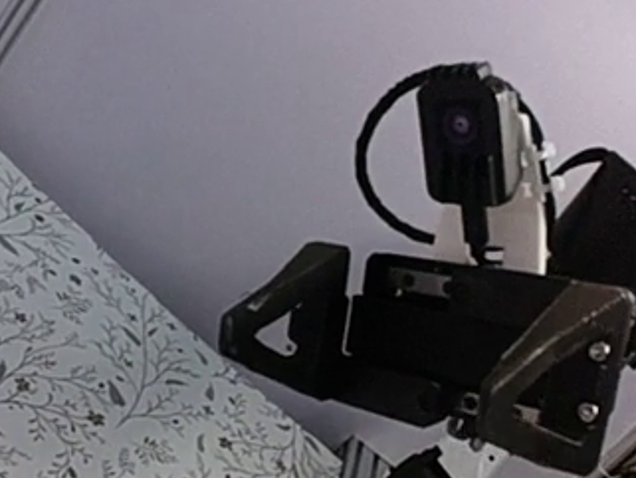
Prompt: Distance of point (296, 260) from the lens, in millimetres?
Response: 275 millimetres

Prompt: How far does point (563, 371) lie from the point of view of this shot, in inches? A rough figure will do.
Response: 9 inches

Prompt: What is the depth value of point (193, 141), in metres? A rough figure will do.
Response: 0.85 metres

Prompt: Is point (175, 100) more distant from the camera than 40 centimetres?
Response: yes

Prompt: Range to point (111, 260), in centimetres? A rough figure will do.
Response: 83 centimetres

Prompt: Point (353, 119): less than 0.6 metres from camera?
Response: no

